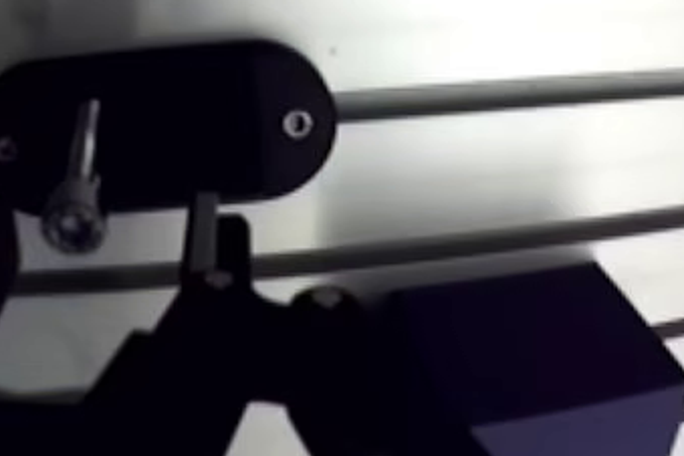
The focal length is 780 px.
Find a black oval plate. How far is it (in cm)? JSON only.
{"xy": [196, 99], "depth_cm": 21.1}
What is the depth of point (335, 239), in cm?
23.7
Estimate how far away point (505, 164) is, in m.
0.231
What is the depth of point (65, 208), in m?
0.169
